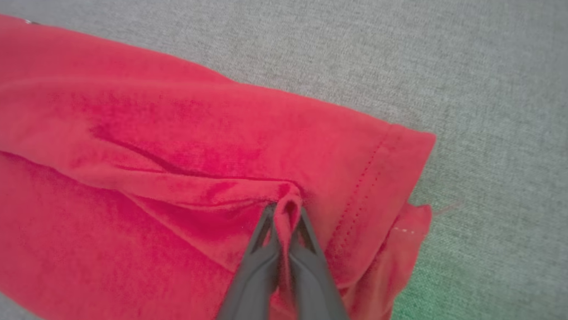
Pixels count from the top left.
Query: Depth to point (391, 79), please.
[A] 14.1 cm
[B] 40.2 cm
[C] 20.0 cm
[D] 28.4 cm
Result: A
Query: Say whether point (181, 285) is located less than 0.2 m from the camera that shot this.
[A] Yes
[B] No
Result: A
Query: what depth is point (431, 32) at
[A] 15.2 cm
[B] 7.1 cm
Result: A
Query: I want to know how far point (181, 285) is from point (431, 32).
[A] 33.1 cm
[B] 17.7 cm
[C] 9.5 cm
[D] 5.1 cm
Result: B
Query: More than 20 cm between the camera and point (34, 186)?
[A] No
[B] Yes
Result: A
